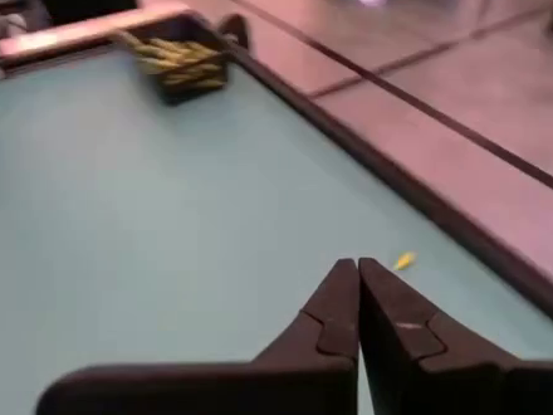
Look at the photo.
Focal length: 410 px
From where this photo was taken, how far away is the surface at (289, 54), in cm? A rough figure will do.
238 cm
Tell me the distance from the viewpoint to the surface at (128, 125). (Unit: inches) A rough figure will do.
20 in
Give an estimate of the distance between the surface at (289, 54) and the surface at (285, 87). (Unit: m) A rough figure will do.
2.00 m
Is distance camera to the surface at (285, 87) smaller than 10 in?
no
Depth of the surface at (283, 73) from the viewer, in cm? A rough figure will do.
222 cm
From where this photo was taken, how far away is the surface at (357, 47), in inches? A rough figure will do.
95 in
